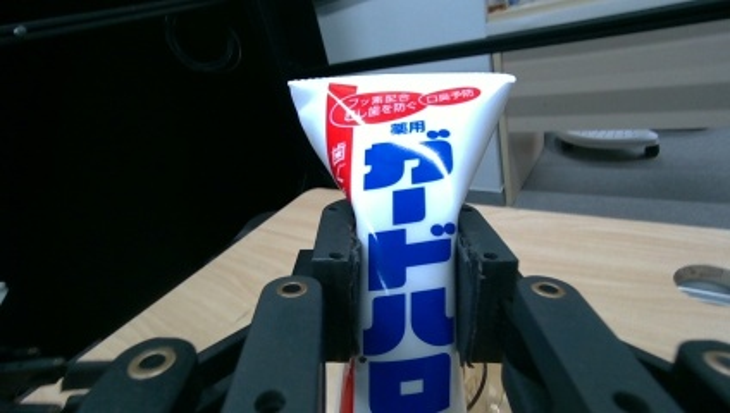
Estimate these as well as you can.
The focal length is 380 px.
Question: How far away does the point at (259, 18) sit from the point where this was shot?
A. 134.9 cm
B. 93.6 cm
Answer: A

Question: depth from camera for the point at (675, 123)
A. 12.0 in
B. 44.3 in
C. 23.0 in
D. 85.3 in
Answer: B

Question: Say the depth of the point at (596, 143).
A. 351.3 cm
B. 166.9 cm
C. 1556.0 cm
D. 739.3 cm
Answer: B

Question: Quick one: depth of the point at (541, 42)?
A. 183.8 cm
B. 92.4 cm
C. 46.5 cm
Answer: B

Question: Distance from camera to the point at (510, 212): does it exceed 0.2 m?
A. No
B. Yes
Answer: B

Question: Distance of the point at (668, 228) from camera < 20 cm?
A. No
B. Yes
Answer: A

